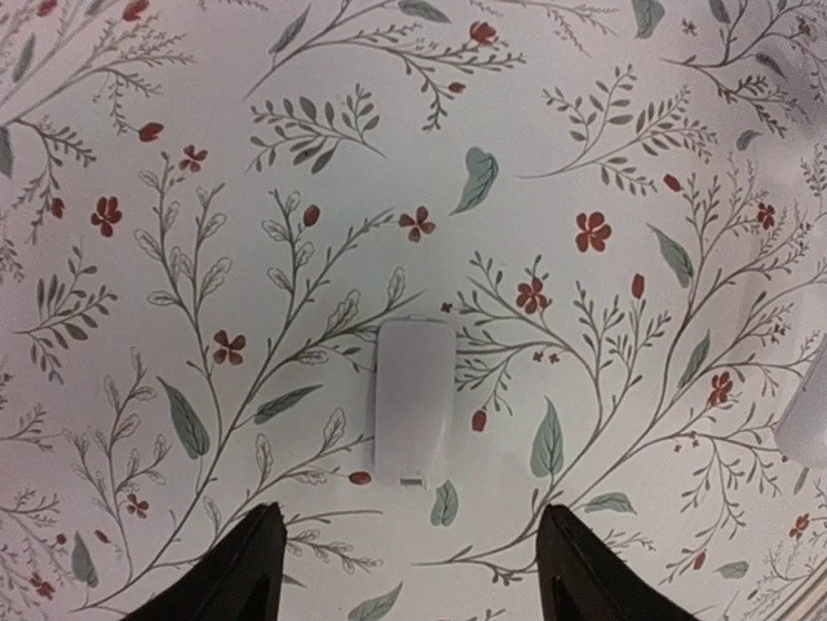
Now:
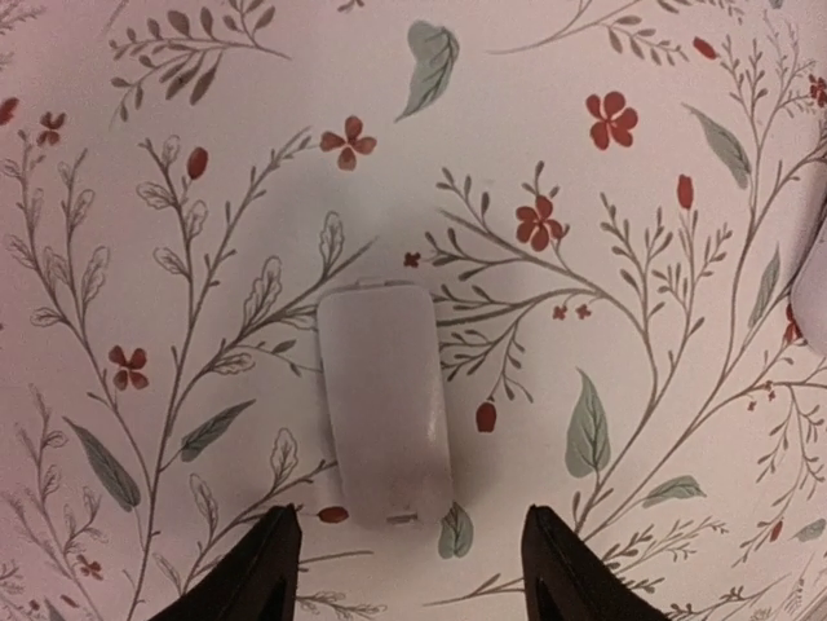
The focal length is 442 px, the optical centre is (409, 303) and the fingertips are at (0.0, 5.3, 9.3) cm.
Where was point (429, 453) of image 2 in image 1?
[437, 440]
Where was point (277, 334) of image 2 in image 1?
[348, 342]
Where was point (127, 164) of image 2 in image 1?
[256, 203]
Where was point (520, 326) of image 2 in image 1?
[510, 362]
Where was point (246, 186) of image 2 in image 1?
[344, 239]
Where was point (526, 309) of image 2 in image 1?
[515, 351]
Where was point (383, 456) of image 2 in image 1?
[405, 437]
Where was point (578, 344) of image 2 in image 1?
[547, 380]
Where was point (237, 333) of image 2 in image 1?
[319, 336]
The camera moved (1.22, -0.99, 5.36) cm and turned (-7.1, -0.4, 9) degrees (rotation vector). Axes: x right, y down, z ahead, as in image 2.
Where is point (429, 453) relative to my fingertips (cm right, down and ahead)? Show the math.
In image 1: (437, 440)
Lens distortion: small
Corrected for the turn = (437, 440) rotated by (7.1, 0.4, -9) degrees = (456, 376)
Shift in y = 376 - 453 = -77 px
Pixels from centre = 376 - 303 = 73 px
Depth = (focal length * move down - pixels from centre * move ahead) / shift = (442 * (-0.99) - 73 * 5.36) / (-77) = (-437.58 - 391.28) / (-77) = -828.86 / (-77) = 10.8 cm
Right of the camera = (x - centre x) * depth / focal length = (429 - 409) * 10.8 / 442 = 0.5 cm
Down from the camera = (y - centre y) * depth / focal length = (453 - 303) * 10.8 / 442 = 3.7 cm
Offset = (right, down, depth) - fingertips = (0.5, 3.7, 10.8) - (0.0, 5.3, 9.3) = (0.5, -1.6, 1.5) cm
Between the fingers? no
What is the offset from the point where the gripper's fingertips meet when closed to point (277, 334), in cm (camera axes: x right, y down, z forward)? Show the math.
In image 1: (348, 342)
Lens distortion: small
Corrected for the turn = (348, 342) rotated by (7.1, 0.4, -9) degrees = (354, 296)
Shift in x = 354 - 277 = 77 px
Pixels from centre = 354 - 409 = -55 px
Depth = (focal length * move right - pixels from centre * move ahead) / shift = (442 * 1.22 - (-55) * 5.36) / 77 = (539.24 - (-294.8)) / 77 = 834.04 / 77 = 10.8 cm
Right of the camera: about -3.4 cm
Down from the camera: about 0.8 cm
Offset = (right, down, depth) - fingertips = (-3.4, 0.8, 10.8) - (0.0, 5.3, 9.3) = (-3.4, -4.5, 1.5) cm
Between the fingers? no
